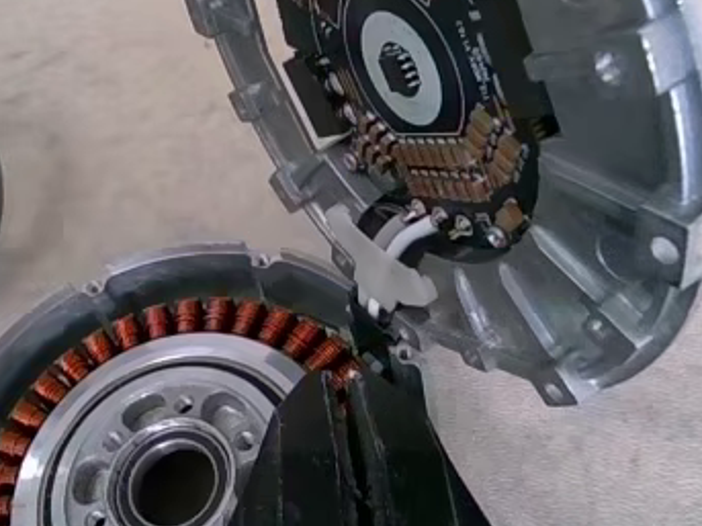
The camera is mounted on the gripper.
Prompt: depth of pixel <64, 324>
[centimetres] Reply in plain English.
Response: Pixel <64, 324> sits 13.6 centimetres from the camera.

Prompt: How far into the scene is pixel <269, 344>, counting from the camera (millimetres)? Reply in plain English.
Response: The depth of pixel <269, 344> is 131 millimetres.

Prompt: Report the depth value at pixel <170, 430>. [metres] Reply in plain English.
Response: The camera is separated from pixel <170, 430> by 0.122 metres.

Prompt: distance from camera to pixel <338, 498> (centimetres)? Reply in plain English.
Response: The camera sees pixel <338, 498> at a depth of 7.2 centimetres.

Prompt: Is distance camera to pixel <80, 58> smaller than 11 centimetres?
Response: Nope

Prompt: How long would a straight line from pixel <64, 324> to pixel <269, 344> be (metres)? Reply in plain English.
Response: The estimated distance from pixel <269, 344> to pixel <64, 324> is 0.037 metres.

